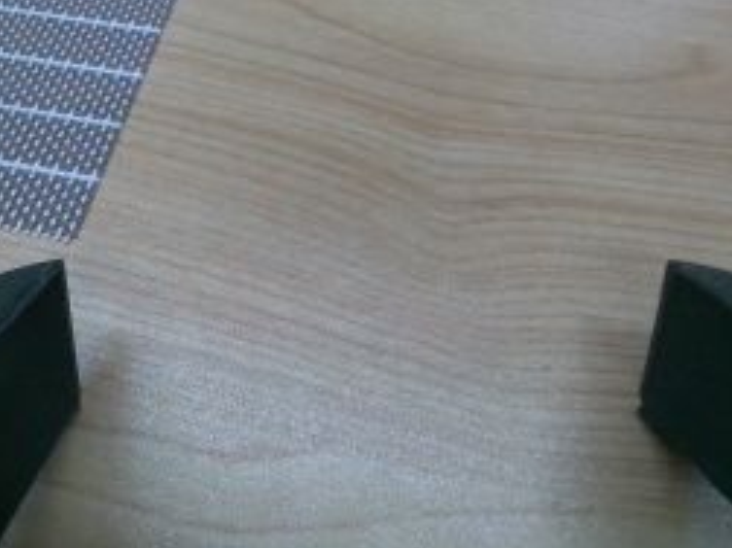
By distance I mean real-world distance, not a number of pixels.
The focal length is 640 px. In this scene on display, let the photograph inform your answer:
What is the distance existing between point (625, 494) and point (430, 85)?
0.08 metres

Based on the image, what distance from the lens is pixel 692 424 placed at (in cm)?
8.3

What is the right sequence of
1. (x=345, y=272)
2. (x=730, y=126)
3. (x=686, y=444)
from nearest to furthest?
(x=686, y=444), (x=345, y=272), (x=730, y=126)

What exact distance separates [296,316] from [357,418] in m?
0.02

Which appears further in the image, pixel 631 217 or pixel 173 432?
pixel 631 217

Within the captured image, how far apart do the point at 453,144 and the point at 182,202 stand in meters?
0.05

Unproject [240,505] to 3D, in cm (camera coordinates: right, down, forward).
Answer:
(-1.8, 3.4, 9.2)

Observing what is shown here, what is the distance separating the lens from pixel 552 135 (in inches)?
4.93

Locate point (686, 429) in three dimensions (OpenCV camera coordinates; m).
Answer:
(0.040, 0.019, 0.084)

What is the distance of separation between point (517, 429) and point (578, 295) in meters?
0.03

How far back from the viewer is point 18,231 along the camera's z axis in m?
0.11

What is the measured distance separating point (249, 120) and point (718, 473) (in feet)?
0.30

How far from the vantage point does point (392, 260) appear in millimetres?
111

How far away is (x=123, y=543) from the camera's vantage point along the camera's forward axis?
8.8 cm

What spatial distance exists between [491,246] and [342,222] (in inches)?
1.04

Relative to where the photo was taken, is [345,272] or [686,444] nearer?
[686,444]

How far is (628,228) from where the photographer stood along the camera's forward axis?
118 mm

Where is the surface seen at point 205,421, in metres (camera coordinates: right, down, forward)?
(-0.025, 0.023, 0.097)

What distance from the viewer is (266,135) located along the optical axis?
0.12 meters

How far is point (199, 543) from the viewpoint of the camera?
8.9 cm

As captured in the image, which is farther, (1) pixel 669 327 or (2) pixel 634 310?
(2) pixel 634 310

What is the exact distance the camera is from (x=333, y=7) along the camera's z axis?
135 mm

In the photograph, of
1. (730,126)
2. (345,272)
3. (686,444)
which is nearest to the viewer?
(686,444)
